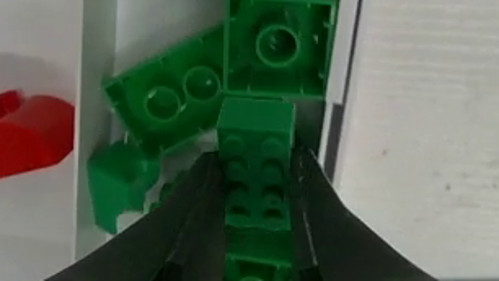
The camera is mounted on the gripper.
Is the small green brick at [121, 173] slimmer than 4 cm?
Yes

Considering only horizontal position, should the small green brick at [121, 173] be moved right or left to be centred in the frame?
right

